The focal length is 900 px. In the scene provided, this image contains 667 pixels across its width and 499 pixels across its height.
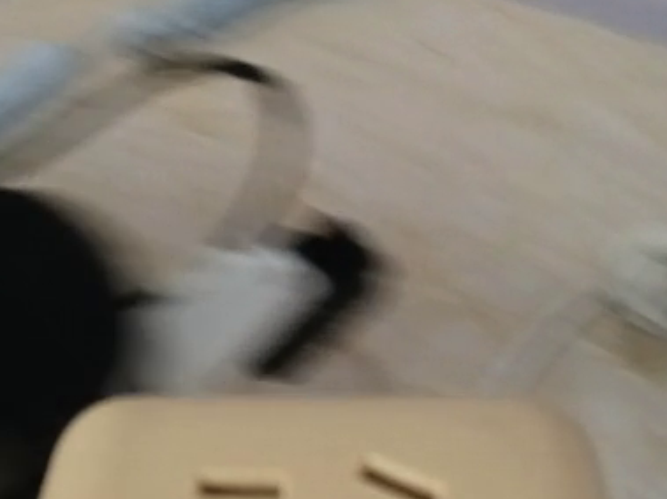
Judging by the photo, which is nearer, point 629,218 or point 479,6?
point 629,218

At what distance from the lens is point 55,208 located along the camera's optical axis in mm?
199

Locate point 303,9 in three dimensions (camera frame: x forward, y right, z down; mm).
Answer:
(641, -21, -174)

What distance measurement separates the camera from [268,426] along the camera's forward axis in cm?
8.5

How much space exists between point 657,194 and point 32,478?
14.59 inches

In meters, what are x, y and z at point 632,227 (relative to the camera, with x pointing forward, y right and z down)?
(0.450, 0.153, -0.012)

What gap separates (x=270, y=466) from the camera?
81 millimetres

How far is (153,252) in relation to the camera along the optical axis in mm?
510

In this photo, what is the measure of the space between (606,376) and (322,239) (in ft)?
0.60

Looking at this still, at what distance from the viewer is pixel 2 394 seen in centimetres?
16.9

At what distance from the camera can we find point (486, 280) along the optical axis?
0.45m

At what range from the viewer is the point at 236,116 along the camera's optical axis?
0.58m

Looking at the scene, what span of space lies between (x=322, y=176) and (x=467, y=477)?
445mm

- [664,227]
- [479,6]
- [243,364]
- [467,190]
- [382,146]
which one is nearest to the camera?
[243,364]

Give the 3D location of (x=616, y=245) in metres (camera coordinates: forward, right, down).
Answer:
(0.445, 0.143, -0.003)

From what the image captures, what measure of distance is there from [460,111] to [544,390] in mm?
200

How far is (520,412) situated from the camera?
9.0 cm

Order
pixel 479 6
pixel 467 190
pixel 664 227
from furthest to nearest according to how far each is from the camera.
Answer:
1. pixel 479 6
2. pixel 467 190
3. pixel 664 227

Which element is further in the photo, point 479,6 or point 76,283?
point 479,6

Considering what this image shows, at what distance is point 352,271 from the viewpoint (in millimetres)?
276

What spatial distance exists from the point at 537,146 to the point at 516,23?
0.12 meters

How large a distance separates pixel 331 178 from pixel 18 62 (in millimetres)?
311
